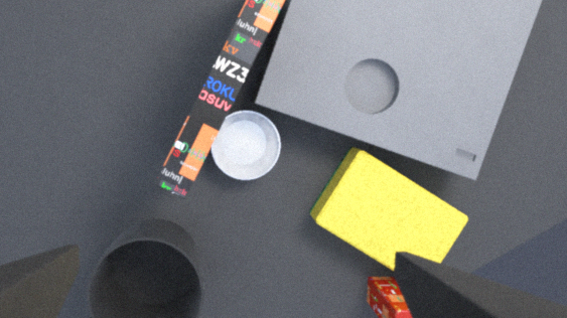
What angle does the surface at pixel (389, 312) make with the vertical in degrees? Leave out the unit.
0

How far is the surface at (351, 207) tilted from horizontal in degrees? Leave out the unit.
0

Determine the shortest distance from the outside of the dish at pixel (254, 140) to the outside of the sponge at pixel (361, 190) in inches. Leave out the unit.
2.2

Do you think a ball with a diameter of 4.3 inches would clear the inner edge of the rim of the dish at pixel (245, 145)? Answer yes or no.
no

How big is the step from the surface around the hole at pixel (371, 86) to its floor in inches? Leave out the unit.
0.4

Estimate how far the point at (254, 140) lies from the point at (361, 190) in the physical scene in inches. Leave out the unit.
4.1

